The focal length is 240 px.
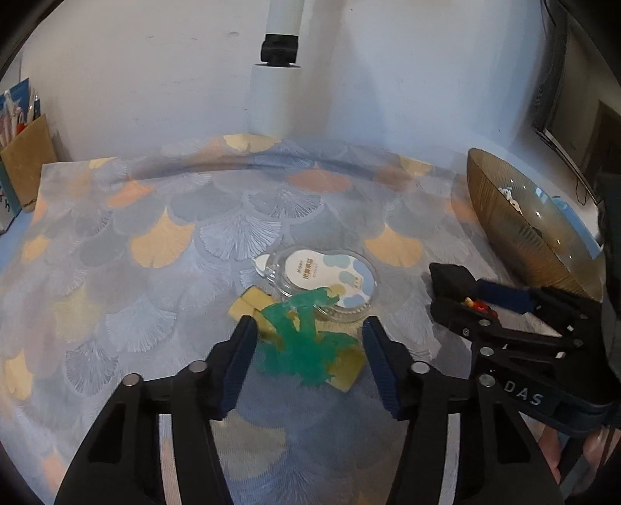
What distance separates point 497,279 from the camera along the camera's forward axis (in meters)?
0.19

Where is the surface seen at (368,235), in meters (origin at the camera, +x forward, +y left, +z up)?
(0.194, -0.050, 0.020)

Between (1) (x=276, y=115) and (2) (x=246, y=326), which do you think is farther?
(1) (x=276, y=115)

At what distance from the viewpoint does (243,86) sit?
21.9 cm

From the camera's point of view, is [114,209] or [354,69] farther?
[354,69]

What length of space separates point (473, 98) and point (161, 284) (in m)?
0.45

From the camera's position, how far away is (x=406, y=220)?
0.713 ft

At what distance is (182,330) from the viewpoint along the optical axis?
0.396 ft

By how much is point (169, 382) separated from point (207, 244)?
0.10 meters

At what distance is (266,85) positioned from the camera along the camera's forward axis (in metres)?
0.16

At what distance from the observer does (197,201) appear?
0.17m

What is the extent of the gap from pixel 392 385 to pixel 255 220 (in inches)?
5.34

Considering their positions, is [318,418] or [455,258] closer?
[318,418]

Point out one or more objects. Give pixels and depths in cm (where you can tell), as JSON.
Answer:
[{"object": "cardboard pen holder", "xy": [23, 163]}, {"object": "white lamp post", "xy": [278, 66], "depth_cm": 15.2}, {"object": "bowl", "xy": [501, 209], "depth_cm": 16.1}, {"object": "printed card", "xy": [327, 284], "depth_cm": 13.8}]

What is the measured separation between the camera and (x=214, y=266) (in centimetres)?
14.6

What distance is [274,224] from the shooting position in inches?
6.50

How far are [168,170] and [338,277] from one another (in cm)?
18.3

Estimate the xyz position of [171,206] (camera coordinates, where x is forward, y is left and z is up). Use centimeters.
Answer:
(16.7, 11.1, 4.3)
